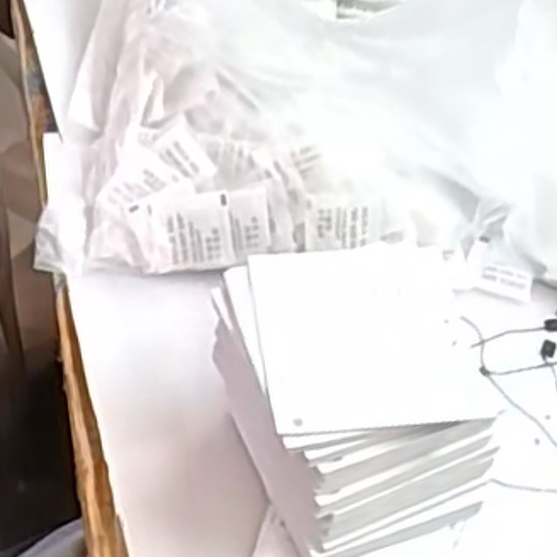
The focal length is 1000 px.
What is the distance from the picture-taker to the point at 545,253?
0.572 metres

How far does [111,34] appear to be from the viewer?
70.3 cm

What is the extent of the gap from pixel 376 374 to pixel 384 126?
0.607 feet

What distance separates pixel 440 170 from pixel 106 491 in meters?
0.260

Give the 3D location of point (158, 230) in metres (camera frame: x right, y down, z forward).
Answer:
(-0.066, -0.026, 0.552)

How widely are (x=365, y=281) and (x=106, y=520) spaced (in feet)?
0.541

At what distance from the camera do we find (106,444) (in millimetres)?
483

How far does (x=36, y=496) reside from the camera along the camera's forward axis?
0.722 meters

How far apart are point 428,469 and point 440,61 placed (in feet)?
0.705

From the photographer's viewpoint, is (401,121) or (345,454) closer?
(345,454)

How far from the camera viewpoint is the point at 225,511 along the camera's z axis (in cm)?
46.3

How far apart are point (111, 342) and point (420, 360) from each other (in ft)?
0.611

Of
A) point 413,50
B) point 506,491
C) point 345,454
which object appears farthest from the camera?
point 413,50

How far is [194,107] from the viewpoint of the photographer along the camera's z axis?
1.942ft

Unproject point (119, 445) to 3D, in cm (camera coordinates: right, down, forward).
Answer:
(-7.9, 8.3, 48.7)

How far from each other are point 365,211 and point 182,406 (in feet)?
0.497

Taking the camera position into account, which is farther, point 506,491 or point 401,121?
point 401,121

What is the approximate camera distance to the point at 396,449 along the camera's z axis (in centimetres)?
41.1

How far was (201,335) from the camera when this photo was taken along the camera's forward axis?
1.748 feet

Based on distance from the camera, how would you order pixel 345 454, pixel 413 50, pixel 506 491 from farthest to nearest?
pixel 413 50 > pixel 506 491 > pixel 345 454

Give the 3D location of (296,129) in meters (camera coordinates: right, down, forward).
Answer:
(0.010, -0.082, 0.568)

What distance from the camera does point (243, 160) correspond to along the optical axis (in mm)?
570

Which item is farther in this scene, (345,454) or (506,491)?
(506,491)
